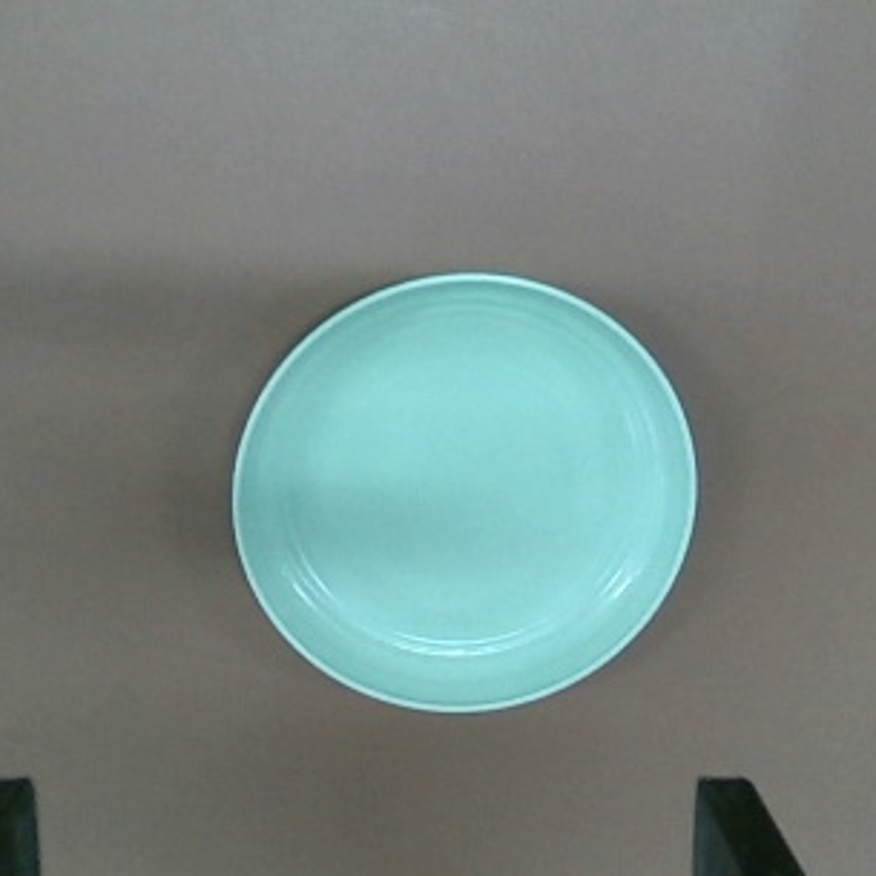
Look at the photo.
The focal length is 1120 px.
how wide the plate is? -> 19.7 cm.
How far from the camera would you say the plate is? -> 49.6 cm.
